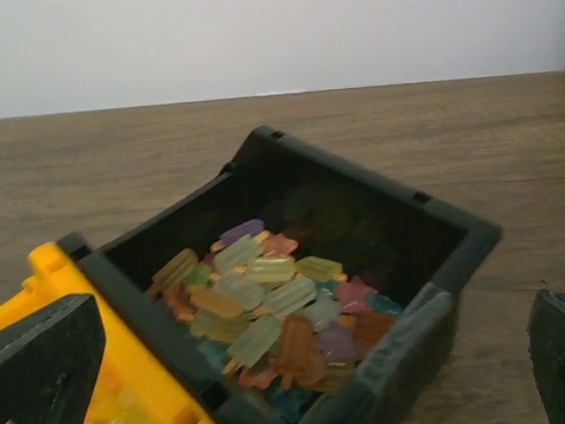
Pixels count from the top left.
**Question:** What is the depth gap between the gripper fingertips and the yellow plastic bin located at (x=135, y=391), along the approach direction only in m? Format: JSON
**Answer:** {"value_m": 0.02}

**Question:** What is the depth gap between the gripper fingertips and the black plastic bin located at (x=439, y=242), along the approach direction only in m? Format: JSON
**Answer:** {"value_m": 0.09}

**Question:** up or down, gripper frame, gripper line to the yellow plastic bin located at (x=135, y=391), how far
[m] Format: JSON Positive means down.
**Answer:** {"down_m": 0.05}

